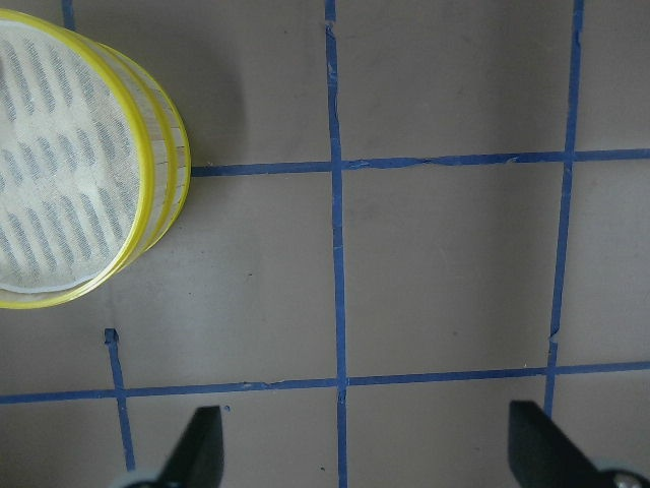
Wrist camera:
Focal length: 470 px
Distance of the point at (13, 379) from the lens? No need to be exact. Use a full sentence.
The distance from the camera to the point at (13, 379) is 516 mm.
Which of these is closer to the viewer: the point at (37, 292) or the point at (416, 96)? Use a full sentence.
Out of the point at (37, 292) and the point at (416, 96), closest to the camera is the point at (37, 292).
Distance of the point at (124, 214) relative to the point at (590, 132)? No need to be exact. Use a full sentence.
The straight-line distance between the point at (590, 132) and the point at (124, 214) is 449 mm.
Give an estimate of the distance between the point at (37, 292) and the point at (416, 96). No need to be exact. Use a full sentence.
Measured point to point, the point at (37, 292) and the point at (416, 96) are 382 mm apart.
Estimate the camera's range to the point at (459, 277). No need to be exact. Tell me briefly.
The scene depth at the point at (459, 277) is 505 mm.
